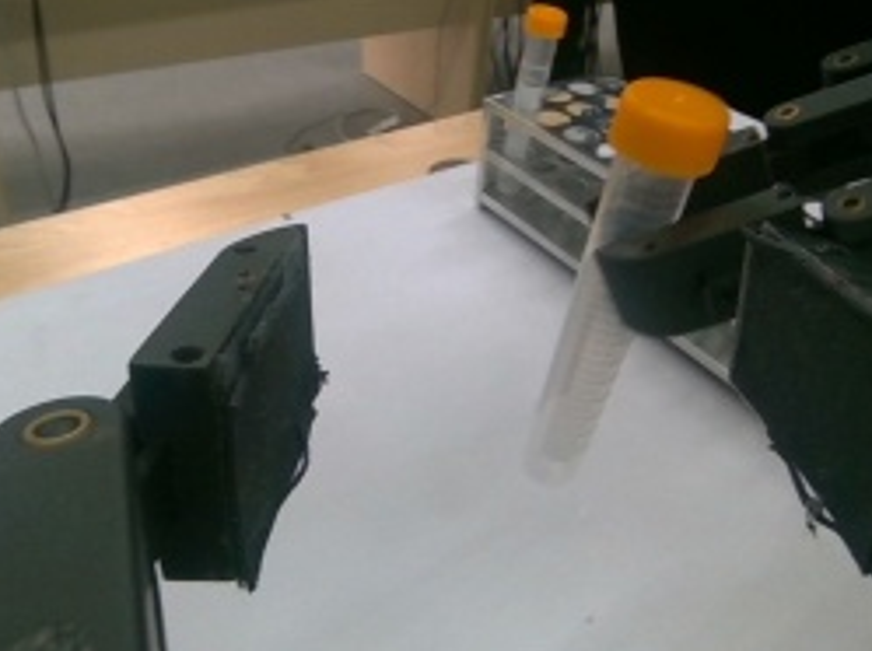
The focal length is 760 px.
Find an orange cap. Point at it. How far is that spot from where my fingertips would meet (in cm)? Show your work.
Where the fingertips would meet: pixel (515, 282), depth ≈ 11.2 cm
Orange cap: pixel (667, 134), depth ≈ 13.8 cm
Ahead = object depth - fingertip depth = 13.8 - 11.2 = 2.6 cm
Right of the fingertips ≈ 3.0 cm
Down from the fingertips ≈ -2.6 cm
Distance = √(ahead² + right² + down²) = √(2.6² + 3.0² + (-2.6)²) = 4.7 cm
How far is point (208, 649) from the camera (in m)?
0.242
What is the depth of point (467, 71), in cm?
193.2
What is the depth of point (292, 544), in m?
0.275
